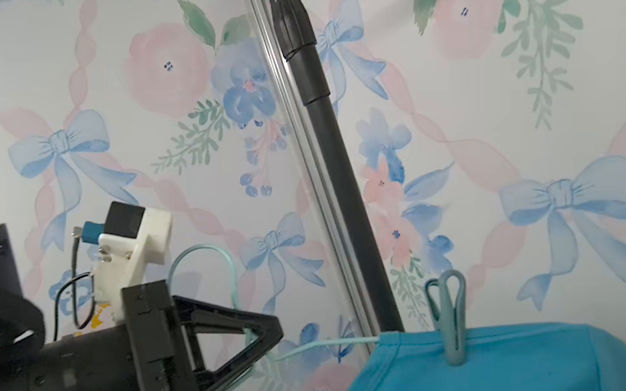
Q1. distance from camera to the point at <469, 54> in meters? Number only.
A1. 0.566

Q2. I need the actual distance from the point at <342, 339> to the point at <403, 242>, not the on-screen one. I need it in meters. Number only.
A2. 0.226

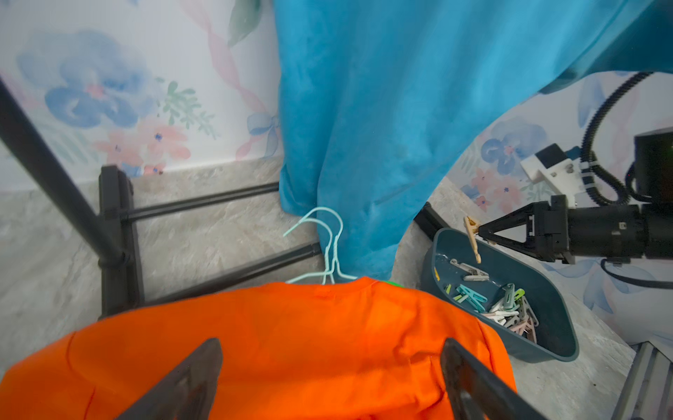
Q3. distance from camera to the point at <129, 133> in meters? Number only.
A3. 0.420

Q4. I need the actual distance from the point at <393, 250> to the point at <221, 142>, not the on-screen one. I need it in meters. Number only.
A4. 0.423

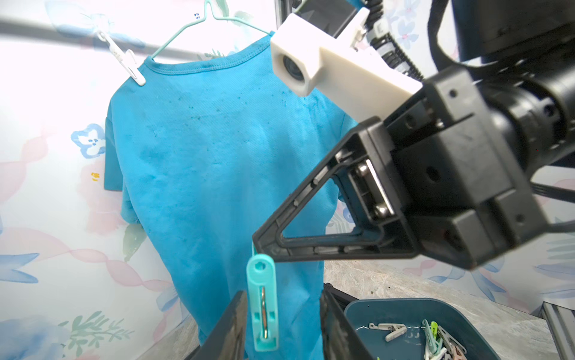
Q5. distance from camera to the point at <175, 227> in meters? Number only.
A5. 0.372

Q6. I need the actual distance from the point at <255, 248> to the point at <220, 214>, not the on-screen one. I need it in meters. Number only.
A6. 0.271

